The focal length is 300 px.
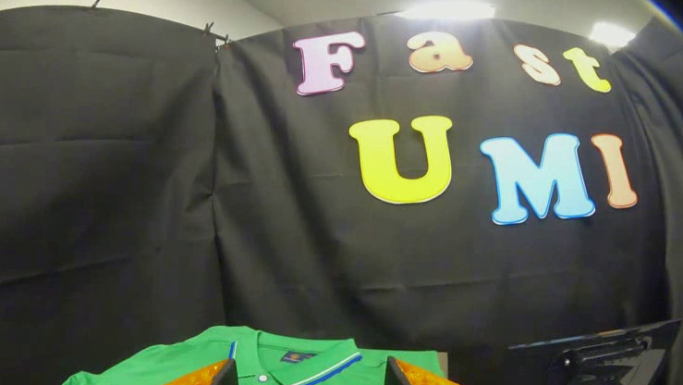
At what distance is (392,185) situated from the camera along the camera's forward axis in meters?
0.903

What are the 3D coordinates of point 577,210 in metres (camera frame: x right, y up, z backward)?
(0.743, -0.019, -0.742)

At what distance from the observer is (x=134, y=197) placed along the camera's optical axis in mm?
657

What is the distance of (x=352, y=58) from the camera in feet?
3.375

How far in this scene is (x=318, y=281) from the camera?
0.858 metres

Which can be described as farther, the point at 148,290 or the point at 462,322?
the point at 462,322

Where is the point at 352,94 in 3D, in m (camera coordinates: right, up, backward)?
(0.042, 0.387, -0.995)

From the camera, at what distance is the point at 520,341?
70.0cm

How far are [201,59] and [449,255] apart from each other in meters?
1.181

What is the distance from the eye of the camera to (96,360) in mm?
418

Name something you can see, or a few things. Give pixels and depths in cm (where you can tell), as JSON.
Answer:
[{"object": "dark washing machine", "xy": [598, 371]}, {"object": "blue-striped collar", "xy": [317, 371], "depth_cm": 27.0}, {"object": "black cloth booth wall", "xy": [90, 204], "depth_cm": 53.7}]

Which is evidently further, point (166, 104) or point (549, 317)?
point (166, 104)

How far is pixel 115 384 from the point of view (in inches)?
7.54

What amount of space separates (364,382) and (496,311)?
0.680m

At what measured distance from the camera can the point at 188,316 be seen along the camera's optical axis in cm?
69.3

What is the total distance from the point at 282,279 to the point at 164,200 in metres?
0.442

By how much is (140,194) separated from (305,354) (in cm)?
64.8

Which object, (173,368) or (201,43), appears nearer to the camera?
(173,368)
